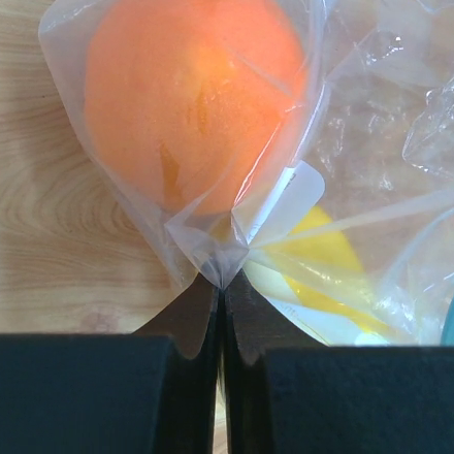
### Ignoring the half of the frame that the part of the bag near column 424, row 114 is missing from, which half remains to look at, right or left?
right

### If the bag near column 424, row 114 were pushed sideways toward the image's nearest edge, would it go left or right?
right

